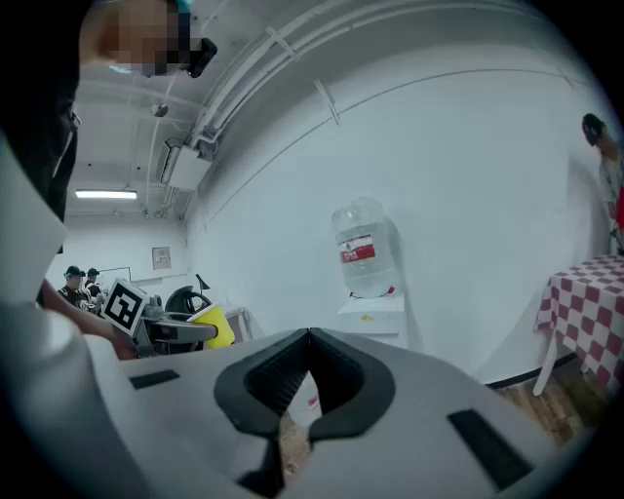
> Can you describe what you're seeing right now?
My gripper is pointed into a white-walled room with a big water bottle on a white stand, a table under a checked cloth on the right, and several people around.
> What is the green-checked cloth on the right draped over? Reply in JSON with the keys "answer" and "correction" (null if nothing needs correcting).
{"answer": "a table", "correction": "the cloth is checked in red and white, not green"}
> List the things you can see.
Gripper jaws, water bottle, checked tablecloth, people, ceiling light, black-and-white marker
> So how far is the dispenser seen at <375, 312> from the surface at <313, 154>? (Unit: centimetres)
108.6
